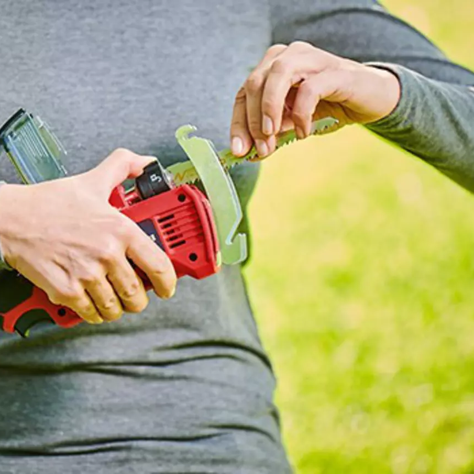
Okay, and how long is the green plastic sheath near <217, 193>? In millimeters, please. ~116 millimeters
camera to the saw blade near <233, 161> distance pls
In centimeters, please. ~145.5 centimeters
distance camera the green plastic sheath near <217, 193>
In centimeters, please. ~137.4 centimeters
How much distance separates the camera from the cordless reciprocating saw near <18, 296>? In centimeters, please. ~140.8 centimeters
